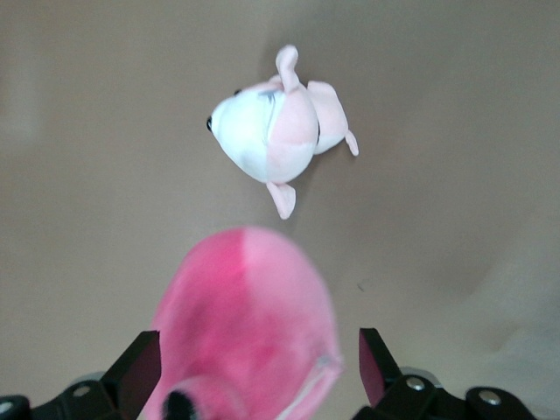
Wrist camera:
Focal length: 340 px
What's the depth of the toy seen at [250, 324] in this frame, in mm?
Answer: 191 mm, roughly.
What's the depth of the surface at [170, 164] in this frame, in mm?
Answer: 523 mm, roughly.
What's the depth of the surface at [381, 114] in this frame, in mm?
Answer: 461 mm, roughly.
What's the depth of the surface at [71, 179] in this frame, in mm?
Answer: 551 mm, roughly.
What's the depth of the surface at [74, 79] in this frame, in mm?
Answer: 482 mm, roughly.
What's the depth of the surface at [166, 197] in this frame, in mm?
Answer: 548 mm, roughly.
